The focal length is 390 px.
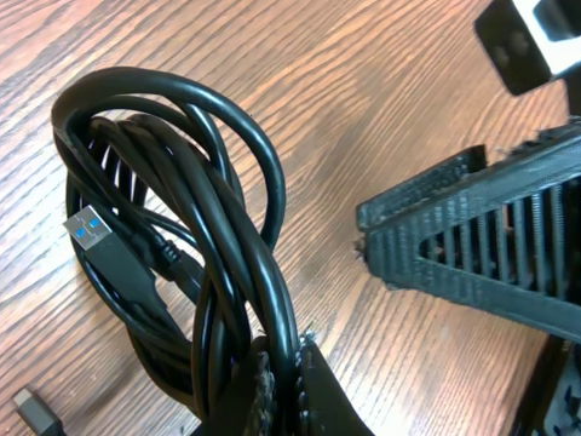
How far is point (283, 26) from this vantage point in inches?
12.94

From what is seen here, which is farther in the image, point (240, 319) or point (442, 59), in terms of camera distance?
point (442, 59)

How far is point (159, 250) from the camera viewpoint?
15.2 cm

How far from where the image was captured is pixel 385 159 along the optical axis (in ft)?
1.14

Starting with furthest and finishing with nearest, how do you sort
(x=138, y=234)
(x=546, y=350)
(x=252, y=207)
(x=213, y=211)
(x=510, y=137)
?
(x=510, y=137) > (x=546, y=350) > (x=252, y=207) > (x=138, y=234) > (x=213, y=211)

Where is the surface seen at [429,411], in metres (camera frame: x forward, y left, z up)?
(0.316, -0.112, -0.156)

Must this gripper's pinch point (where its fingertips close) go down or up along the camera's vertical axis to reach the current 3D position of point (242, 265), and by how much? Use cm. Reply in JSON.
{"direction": "up", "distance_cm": 2.3}

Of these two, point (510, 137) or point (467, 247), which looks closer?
point (467, 247)

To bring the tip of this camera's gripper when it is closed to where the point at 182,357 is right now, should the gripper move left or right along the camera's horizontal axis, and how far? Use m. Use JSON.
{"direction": "left", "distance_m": 0.038}

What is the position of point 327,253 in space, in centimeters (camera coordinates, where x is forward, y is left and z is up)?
(30.5, -2.8, -2.8)

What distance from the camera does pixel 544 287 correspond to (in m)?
0.11

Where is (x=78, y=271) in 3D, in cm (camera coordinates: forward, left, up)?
(23.0, 12.5, -3.2)

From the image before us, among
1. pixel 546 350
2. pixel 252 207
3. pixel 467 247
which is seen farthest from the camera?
pixel 546 350

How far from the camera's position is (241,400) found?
0.207ft

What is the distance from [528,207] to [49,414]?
0.800ft

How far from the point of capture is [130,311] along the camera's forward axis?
149mm

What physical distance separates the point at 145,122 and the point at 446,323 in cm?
31.7

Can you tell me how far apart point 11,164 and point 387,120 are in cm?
28.9

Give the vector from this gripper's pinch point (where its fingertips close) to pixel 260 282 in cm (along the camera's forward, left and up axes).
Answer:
(-0.8, 0.6, 2.0)

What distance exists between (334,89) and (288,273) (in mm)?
164

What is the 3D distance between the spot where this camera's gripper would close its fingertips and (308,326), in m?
0.20

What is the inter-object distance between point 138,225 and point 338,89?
24.4cm

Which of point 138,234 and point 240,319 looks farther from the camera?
point 138,234

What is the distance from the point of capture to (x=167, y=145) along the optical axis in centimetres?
9.8

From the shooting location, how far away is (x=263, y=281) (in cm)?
8.7

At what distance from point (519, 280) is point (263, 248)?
76 mm

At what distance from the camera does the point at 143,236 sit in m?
0.15
